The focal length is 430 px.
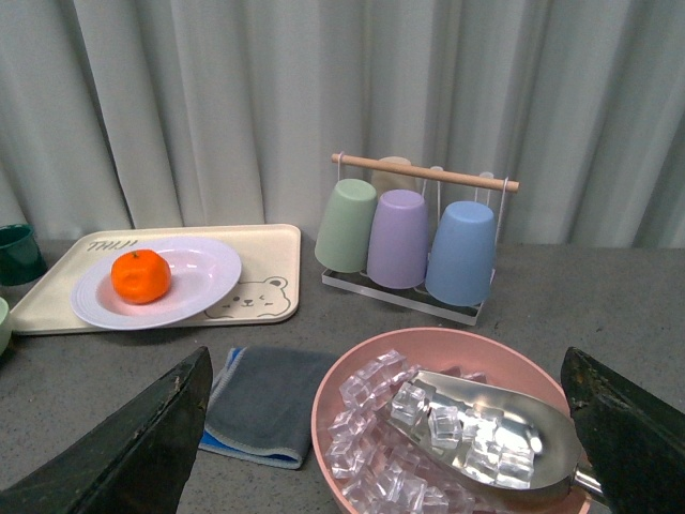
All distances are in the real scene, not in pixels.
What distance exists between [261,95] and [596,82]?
0.498 metres

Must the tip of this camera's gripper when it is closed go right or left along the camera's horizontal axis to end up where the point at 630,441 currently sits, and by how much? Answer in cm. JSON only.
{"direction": "right", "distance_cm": 4.6}

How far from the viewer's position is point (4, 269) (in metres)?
0.630

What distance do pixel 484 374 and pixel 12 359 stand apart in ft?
1.767

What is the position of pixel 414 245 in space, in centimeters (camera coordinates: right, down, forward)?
(8.5, -2.0, 50.9)

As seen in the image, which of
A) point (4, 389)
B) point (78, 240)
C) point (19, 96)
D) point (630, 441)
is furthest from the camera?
point (78, 240)

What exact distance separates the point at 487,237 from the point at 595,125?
1.132ft

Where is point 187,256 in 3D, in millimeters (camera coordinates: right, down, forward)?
(-243, -9, 666)

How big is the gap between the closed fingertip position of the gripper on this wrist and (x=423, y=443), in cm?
26.1

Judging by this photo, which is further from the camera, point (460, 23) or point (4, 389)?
point (460, 23)

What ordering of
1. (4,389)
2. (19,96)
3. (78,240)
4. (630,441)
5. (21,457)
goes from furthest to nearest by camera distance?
(78,240)
(19,96)
(4,389)
(21,457)
(630,441)

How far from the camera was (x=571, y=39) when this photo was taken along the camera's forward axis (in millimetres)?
613

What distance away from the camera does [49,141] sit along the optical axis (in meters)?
0.661

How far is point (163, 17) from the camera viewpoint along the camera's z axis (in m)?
0.592

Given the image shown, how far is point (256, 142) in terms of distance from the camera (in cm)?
70.3

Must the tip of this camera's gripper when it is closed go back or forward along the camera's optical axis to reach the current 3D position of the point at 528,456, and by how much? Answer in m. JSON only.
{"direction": "forward", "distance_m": 0.196}

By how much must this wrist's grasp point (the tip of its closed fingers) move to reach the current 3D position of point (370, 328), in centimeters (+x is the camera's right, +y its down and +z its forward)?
(2.8, 6.3, 45.4)

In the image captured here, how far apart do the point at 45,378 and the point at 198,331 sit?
0.172 meters

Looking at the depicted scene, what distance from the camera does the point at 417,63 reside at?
2.007 ft

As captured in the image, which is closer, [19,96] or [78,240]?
[19,96]

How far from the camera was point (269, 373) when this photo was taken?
464 millimetres

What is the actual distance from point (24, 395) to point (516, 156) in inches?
30.23

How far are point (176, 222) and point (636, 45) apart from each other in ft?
2.564

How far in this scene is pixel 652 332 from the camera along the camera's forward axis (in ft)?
1.793

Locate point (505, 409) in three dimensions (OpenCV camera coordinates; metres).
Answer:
(0.126, 0.114, 0.328)

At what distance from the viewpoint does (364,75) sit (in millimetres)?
653

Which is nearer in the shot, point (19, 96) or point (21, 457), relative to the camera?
point (21, 457)
